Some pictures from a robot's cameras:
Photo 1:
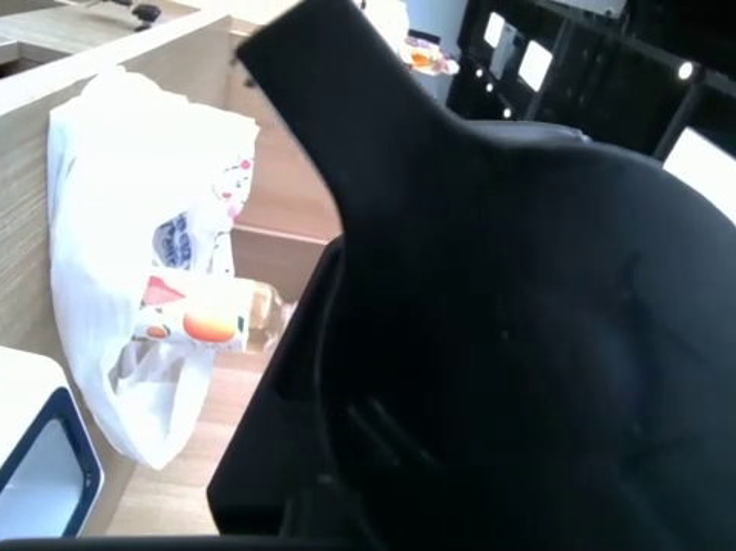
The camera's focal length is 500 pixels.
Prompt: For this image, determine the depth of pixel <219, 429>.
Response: 27.9 in

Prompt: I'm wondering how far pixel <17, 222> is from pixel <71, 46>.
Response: 9.2 in

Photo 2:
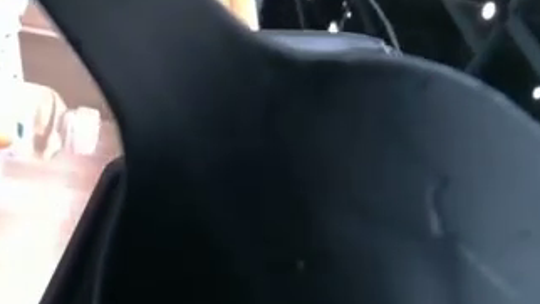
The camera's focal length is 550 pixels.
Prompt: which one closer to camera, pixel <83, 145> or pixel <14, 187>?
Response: pixel <83, 145>

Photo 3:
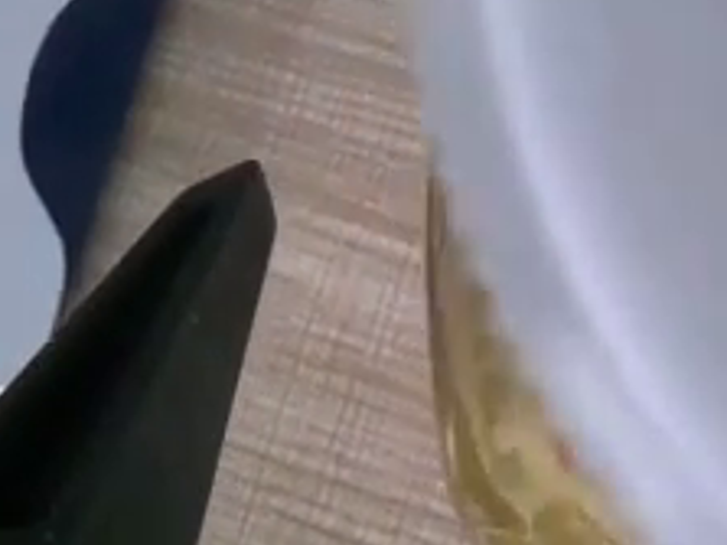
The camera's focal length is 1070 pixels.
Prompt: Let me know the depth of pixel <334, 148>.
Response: 8.1 in

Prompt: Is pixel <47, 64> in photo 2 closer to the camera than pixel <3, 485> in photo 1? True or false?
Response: false

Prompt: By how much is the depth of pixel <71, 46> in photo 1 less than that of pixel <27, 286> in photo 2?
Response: 8.1 in

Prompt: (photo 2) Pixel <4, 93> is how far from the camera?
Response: 16.7 in

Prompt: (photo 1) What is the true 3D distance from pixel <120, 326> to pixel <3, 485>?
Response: 4.4 in

